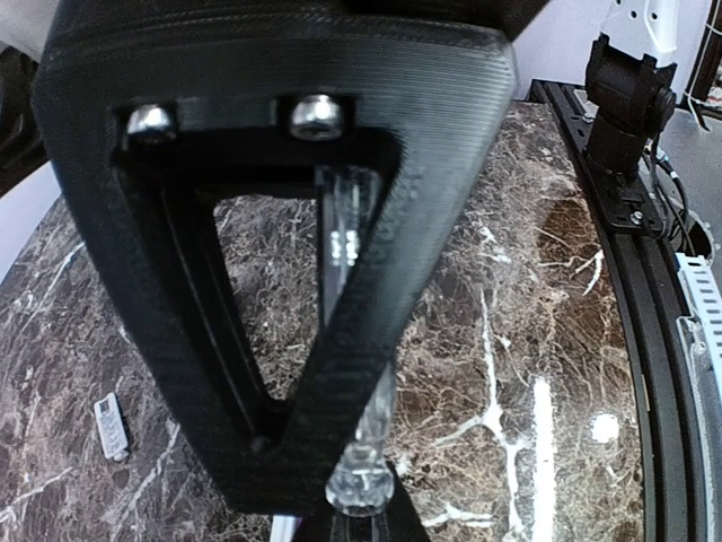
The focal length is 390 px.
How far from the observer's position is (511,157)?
38.6 cm

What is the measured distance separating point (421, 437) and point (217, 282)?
206mm

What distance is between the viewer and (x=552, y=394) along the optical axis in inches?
9.18

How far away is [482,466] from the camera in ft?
0.70

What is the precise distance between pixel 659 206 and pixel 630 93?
13.3 centimetres

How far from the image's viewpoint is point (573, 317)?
10.43 inches

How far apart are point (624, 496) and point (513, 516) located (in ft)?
0.26

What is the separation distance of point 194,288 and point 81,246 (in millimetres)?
447

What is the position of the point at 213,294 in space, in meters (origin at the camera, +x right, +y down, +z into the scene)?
(-0.024, 0.004, 0.063)

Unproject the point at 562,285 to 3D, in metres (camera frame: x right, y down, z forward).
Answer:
(0.172, 0.010, 0.284)

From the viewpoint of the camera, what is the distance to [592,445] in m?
0.21

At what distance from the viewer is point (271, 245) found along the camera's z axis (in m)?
0.35

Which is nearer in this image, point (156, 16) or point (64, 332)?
point (156, 16)

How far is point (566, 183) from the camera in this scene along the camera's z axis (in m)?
0.35

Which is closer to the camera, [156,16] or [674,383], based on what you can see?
[156,16]

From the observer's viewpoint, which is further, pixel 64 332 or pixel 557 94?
pixel 557 94

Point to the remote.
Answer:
[282, 529]

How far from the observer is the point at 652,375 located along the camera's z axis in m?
0.22
